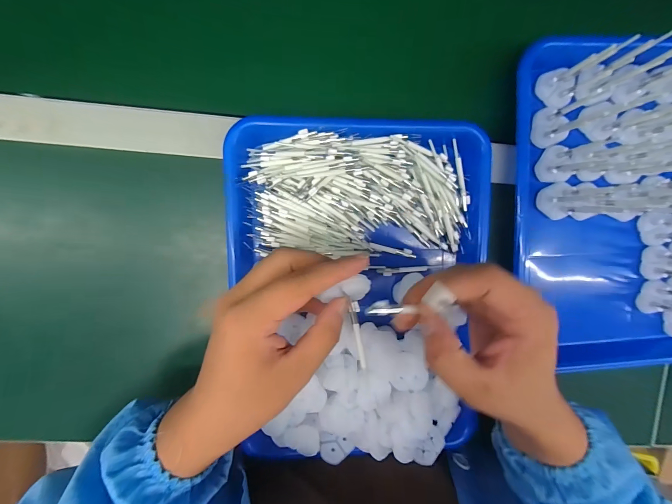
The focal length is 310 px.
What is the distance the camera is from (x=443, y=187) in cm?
30.3

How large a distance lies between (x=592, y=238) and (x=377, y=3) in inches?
26.56

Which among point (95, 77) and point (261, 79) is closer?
point (95, 77)

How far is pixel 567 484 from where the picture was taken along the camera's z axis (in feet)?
0.773

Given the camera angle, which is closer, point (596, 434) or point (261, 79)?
point (596, 434)

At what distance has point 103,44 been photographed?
0.562 meters

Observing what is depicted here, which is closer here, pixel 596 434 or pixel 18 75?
pixel 596 434

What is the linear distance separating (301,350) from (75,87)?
0.663 m

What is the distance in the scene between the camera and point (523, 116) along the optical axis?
29.6 centimetres

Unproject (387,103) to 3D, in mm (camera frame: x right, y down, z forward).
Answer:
(136, -391, 823)

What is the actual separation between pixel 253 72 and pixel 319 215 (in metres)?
0.615

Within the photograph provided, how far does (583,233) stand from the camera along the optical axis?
1.136 feet

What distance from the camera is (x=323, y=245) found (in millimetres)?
300

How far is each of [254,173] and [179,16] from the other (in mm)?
581

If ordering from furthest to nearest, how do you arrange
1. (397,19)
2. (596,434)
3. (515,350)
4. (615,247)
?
(397,19) > (615,247) > (596,434) > (515,350)

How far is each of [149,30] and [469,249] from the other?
72.0cm

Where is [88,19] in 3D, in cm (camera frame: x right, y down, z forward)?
(-42.4, -39.9, 53.3)

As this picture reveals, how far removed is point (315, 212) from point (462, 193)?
0.484 ft

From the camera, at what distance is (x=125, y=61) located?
594 millimetres

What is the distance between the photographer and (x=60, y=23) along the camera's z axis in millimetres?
507

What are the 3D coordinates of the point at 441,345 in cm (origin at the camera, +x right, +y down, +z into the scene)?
(6.6, 5.9, 19.6)

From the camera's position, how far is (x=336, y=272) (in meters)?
0.207

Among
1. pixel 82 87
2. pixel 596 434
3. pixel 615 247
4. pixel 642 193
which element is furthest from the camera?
pixel 82 87
